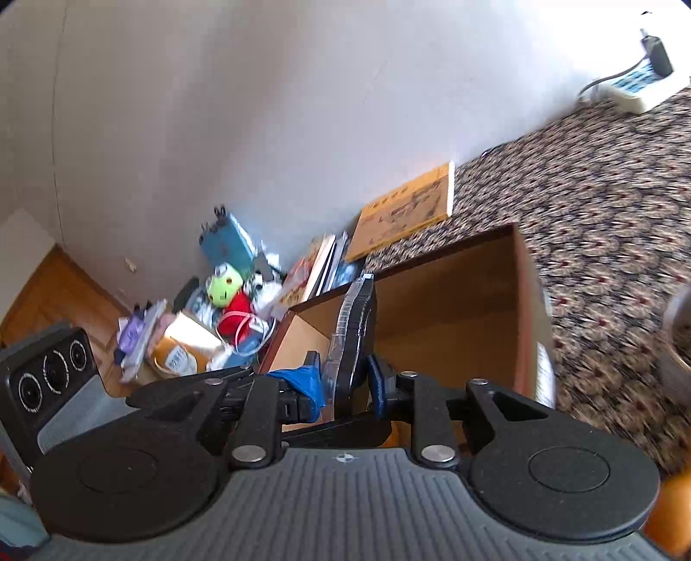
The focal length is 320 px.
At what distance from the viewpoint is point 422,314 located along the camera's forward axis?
0.369 m

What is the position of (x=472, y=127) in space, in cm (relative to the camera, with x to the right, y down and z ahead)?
(24.9, -30.2, 54.7)

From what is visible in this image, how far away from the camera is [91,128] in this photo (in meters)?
0.829

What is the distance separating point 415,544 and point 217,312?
107.2 centimetres

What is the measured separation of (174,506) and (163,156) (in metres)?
1.073

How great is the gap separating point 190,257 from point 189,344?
49.4 cm

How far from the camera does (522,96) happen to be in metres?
0.456

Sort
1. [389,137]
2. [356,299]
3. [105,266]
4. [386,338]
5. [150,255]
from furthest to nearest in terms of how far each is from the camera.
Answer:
1. [105,266]
2. [150,255]
3. [389,137]
4. [386,338]
5. [356,299]

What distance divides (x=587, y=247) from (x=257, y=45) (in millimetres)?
698

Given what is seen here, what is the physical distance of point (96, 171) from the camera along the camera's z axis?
100.3cm

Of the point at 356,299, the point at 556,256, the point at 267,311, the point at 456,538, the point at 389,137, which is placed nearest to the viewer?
the point at 456,538

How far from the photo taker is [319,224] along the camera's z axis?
875 mm

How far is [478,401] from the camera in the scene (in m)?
0.076

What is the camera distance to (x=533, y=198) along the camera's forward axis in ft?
1.299

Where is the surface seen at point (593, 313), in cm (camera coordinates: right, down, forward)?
(23.5, 3.0, 23.9)

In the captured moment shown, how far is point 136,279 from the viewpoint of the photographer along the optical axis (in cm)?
162.6

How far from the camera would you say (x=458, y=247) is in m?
0.280

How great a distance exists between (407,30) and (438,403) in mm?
610

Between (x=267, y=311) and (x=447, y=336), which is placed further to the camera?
(x=267, y=311)

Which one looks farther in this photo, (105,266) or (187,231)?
(105,266)

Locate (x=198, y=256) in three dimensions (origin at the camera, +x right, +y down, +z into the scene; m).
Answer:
(-0.596, -0.101, 1.195)

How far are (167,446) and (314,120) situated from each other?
27.91 inches

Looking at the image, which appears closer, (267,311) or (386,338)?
(386,338)
